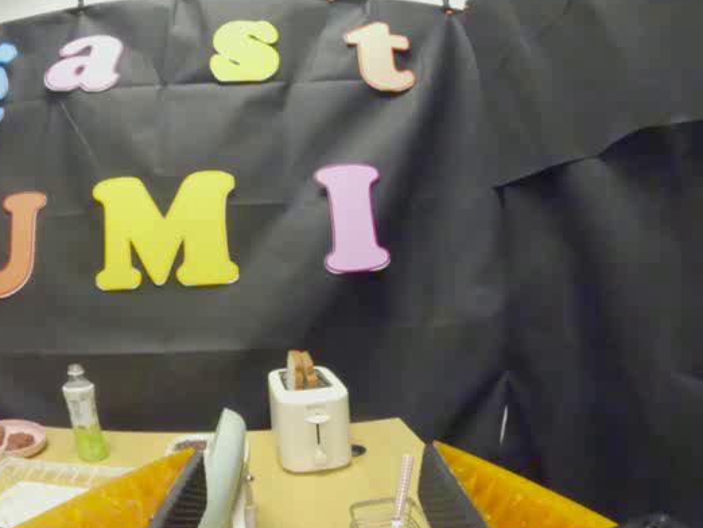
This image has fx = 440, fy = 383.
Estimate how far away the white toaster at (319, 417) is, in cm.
72.2
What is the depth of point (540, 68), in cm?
77.9
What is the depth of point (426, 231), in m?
1.083
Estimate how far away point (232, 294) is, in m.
0.987
